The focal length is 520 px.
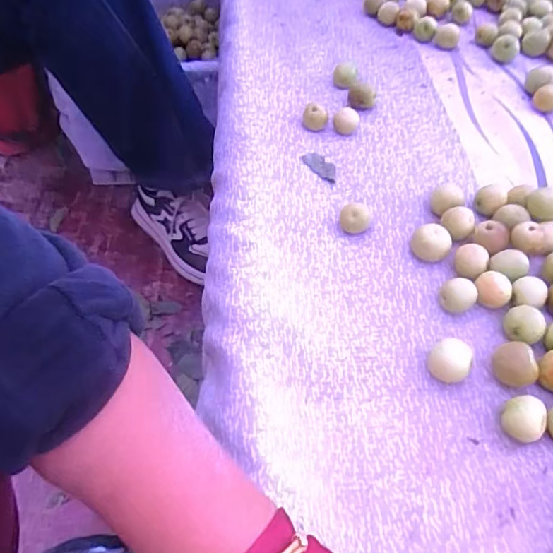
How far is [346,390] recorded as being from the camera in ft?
1.235

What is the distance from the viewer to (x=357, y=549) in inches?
12.16

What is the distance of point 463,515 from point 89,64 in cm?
59.3

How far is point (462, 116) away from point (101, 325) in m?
0.498

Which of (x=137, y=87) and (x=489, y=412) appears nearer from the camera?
(x=489, y=412)

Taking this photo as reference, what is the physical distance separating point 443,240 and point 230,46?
365 millimetres

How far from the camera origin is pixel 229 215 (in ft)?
1.470

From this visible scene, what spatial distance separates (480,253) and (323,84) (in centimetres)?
31.2

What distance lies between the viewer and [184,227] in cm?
80.6

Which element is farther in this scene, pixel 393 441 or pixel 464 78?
pixel 464 78

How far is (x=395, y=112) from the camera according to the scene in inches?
23.30

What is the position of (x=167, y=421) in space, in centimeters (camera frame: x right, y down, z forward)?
(-5.2, 6.9, 25.2)

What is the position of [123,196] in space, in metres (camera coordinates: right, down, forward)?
(-0.273, -0.143, 0.938)

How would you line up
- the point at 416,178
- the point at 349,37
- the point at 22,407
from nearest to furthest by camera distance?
the point at 22,407 → the point at 416,178 → the point at 349,37

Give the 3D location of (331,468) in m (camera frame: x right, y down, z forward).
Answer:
(0.036, 0.126, 0.343)

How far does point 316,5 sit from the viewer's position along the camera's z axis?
2.495 ft

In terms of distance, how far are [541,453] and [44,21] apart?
2.097 ft

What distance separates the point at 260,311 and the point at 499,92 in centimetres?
43.0

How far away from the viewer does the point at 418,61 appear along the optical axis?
0.675m

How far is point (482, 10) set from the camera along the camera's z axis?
0.759m

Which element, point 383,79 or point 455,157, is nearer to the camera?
point 455,157

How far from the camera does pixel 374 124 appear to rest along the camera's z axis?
57.1 centimetres

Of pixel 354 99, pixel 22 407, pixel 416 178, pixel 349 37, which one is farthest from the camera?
pixel 349 37
